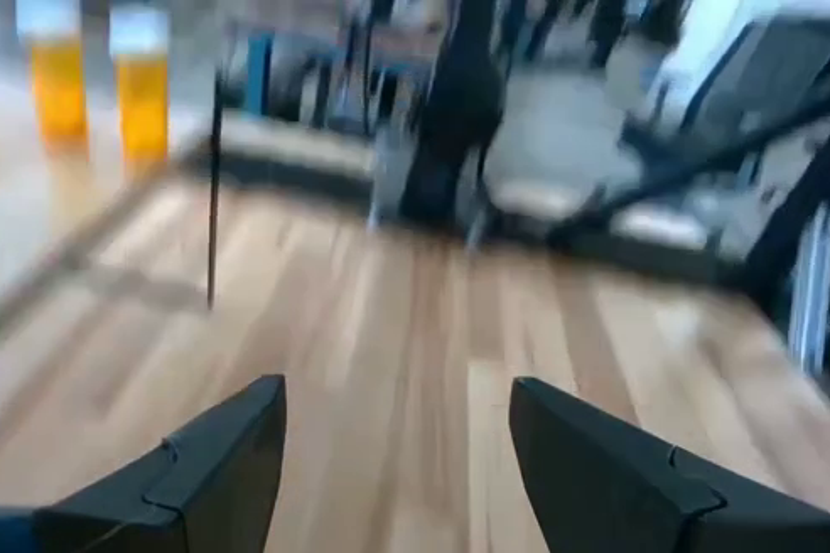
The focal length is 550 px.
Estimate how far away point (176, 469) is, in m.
0.07
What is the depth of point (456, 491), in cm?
32.6
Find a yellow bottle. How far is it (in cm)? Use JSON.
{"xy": [140, 64], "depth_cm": 26.4}
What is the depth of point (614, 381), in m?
0.43
